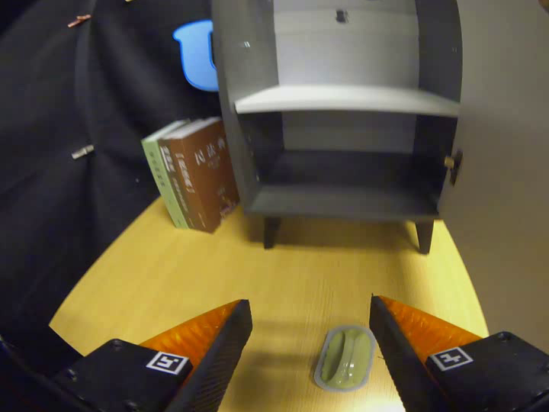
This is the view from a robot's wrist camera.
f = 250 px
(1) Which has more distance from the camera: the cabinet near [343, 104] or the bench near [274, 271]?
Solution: bench
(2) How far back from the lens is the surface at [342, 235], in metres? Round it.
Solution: 0.50
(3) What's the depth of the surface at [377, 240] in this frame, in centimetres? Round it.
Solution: 47
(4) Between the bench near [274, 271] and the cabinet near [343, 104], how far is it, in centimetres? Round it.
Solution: 34
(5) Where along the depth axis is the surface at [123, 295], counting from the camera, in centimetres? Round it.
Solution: 42
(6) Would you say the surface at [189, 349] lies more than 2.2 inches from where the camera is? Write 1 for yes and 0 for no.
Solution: 1
